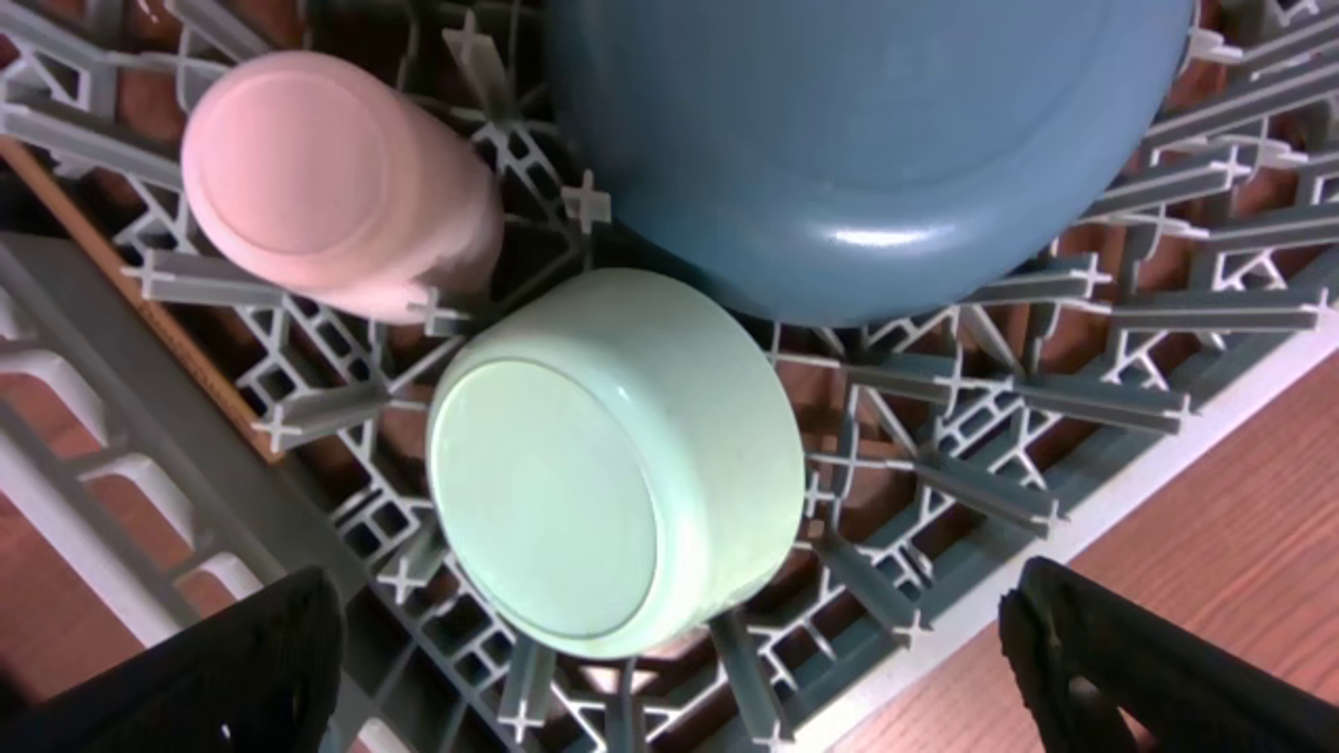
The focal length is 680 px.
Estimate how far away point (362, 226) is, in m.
0.164
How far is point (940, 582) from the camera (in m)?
0.279
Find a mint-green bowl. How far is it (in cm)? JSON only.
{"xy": [609, 492], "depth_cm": 17.3}
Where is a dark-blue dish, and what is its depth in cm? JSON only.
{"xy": [879, 126], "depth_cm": 18.5}
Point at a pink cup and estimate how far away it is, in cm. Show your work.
Pixel: (337, 176)
Edges: (298, 292), (386, 86)
Apparent size = sqrt((386 - 298)^2 + (292 - 86)^2) = 224 px
Physical size ≈ 5.6 cm
Depth = focal length * physical size / apparent size = 680 * 5.6 / 224 = 17.0 cm
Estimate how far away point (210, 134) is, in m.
0.160
